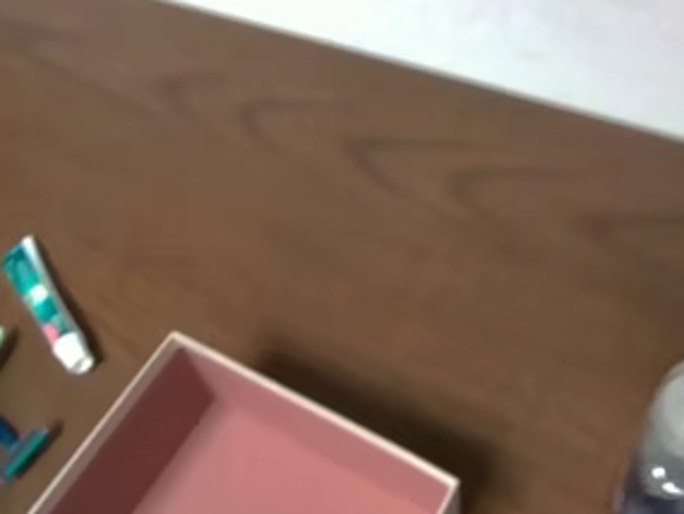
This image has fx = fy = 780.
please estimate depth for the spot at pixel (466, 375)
20.4 inches
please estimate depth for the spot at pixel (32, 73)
30.1 inches
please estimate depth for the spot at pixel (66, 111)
28.6 inches
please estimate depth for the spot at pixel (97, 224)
25.2 inches
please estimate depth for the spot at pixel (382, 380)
20.6 inches
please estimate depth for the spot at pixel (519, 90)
25.7 inches
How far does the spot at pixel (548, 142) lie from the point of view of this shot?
24.6 inches
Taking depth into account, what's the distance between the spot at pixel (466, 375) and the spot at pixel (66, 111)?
17.7 inches
